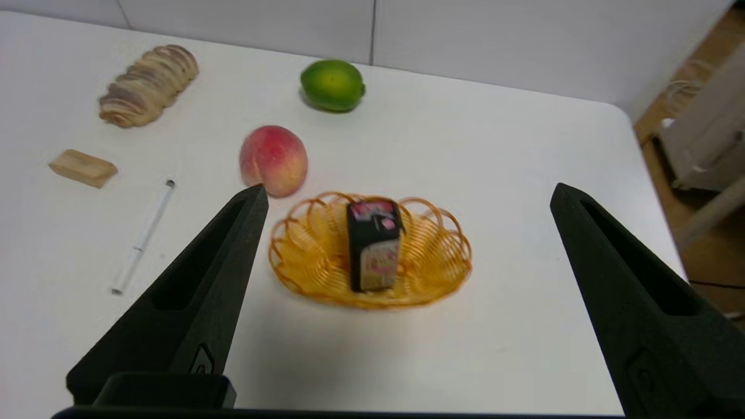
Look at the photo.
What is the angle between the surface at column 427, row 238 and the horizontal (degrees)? 50°.
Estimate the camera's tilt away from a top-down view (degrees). 36°.
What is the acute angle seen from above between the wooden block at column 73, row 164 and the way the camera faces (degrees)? 75°.
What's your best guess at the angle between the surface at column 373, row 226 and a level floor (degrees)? 5°.
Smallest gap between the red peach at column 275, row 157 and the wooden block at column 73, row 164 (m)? 0.157 metres.
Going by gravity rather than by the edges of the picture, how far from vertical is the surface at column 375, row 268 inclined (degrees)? 12°.
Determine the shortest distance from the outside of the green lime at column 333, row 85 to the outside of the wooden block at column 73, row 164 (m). 0.237 metres.
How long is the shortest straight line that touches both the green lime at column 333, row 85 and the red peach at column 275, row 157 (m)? 0.106 metres.
